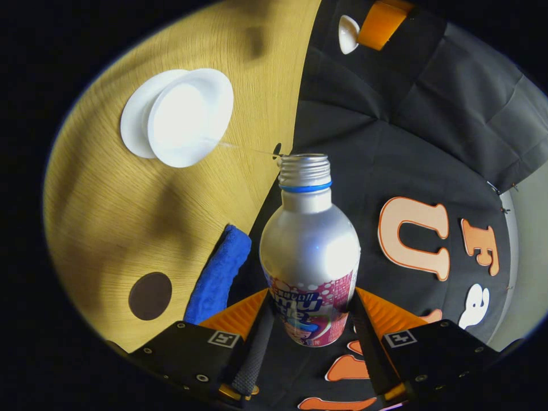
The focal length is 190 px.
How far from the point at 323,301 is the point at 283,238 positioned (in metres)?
0.05

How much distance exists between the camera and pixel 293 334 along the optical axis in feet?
0.37

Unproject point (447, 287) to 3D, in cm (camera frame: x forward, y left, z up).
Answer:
(29.2, -48.7, -27.8)

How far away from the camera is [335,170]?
1.774ft

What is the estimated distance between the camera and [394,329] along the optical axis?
2.28 inches

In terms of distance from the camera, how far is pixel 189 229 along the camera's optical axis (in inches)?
11.32

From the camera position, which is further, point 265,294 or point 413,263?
point 413,263

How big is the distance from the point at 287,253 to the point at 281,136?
50.7 cm

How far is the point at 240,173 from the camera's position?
1.295 feet

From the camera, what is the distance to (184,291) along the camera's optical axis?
29.6cm

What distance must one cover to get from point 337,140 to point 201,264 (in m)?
0.59

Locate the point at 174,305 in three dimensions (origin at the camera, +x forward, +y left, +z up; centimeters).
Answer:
(26.4, 20.7, -21.0)

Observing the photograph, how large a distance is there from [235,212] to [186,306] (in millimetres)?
283

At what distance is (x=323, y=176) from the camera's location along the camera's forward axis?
82mm

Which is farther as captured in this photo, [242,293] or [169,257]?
[242,293]

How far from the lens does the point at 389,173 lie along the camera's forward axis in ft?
1.66
